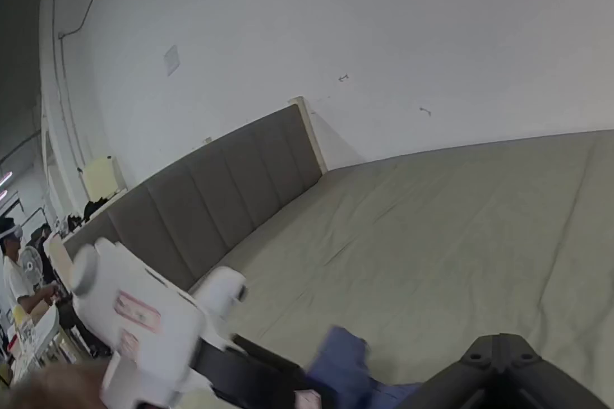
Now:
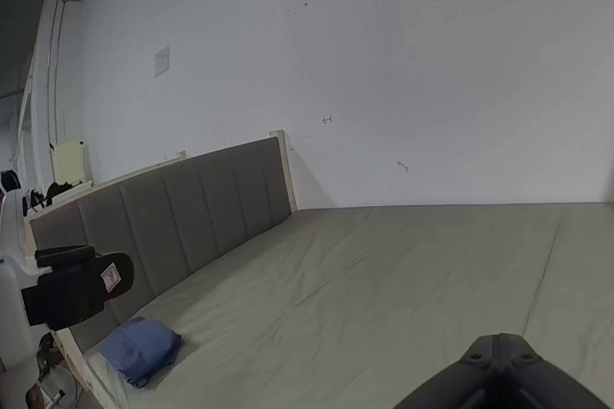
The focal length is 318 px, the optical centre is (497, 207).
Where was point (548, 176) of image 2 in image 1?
[575, 104]
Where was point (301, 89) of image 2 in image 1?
[313, 53]
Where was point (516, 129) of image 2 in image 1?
[536, 59]
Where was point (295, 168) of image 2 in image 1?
[320, 130]
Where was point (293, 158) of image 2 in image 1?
[316, 122]
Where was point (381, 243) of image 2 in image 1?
[409, 191]
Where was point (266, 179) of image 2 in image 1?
[291, 146]
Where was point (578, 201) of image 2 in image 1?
[610, 129]
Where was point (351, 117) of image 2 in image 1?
[367, 71]
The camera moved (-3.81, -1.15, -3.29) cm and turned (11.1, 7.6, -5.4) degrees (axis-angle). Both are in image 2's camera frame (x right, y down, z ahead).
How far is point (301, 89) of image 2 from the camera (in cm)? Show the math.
Match in image 1: (313, 53)
Lens distortion: too large to triangulate
Depth ~ 117.4 cm
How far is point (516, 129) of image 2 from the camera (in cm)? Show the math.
Match in image 1: (536, 59)
Lens distortion: too large to triangulate
Depth ~ 119.0 cm
